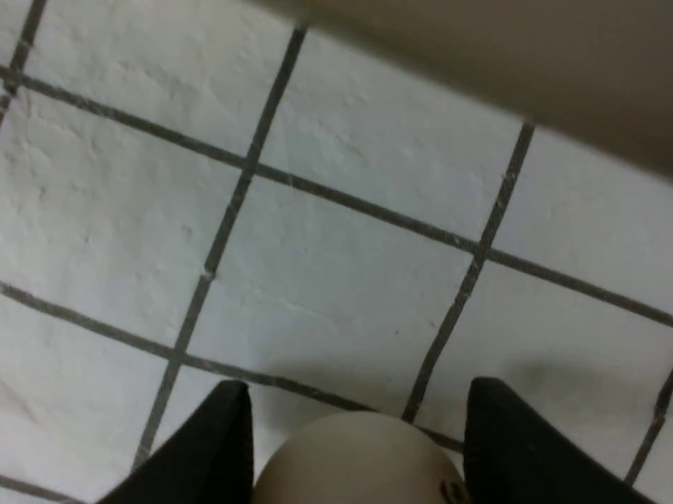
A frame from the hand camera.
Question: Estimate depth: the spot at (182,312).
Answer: approx. 12.5 cm

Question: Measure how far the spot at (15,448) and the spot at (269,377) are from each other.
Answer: approx. 5.2 cm

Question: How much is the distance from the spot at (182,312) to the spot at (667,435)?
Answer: approx. 10.2 cm

